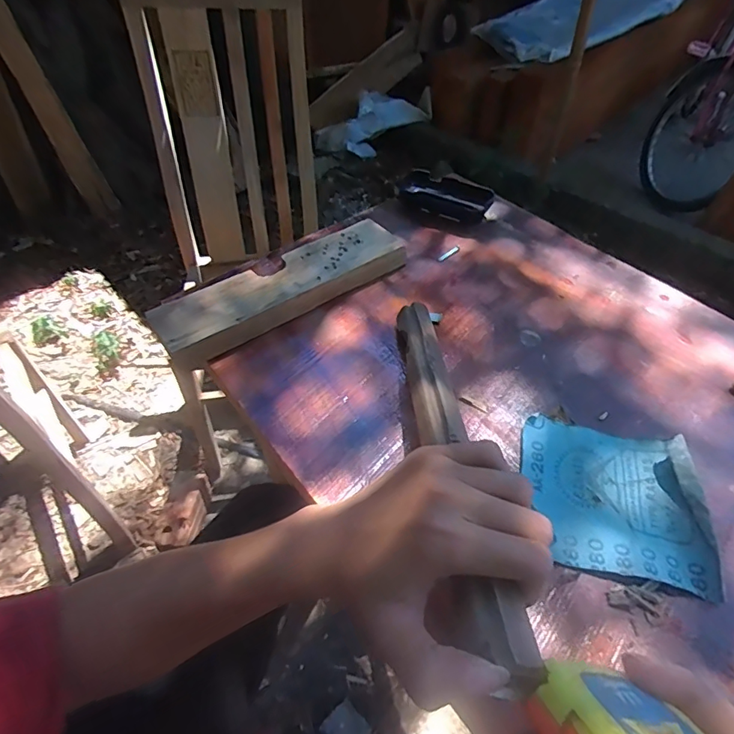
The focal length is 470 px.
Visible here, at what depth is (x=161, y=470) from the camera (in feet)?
4.454

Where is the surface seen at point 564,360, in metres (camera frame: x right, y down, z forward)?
(0.167, -0.006, 0.398)

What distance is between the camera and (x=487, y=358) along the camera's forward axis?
0.401 m

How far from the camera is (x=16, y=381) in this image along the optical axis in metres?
1.227

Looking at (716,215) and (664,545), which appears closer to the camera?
(664,545)

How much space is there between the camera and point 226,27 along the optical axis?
42.58 inches

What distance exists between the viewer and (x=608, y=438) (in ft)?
1.135

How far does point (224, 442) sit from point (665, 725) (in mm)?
1357

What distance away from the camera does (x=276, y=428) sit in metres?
0.355

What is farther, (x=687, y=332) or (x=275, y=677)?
(x=275, y=677)

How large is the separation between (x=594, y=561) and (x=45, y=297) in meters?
2.365

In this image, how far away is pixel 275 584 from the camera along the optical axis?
10.82 inches

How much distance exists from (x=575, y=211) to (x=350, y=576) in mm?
2261

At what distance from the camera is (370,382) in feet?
1.270

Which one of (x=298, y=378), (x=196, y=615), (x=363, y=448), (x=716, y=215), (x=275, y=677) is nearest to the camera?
(x=196, y=615)

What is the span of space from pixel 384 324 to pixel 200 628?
0.273m

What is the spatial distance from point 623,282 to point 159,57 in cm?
127.3

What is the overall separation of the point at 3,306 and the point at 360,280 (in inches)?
85.71

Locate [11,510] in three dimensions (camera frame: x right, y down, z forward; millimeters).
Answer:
(-1000, 403, 1320)

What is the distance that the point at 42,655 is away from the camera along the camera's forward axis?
0.287m

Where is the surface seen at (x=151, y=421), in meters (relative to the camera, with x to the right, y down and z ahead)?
(-0.701, 0.177, 1.524)

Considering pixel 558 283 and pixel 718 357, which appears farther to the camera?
pixel 558 283

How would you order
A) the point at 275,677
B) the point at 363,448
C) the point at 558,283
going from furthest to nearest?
the point at 275,677
the point at 558,283
the point at 363,448
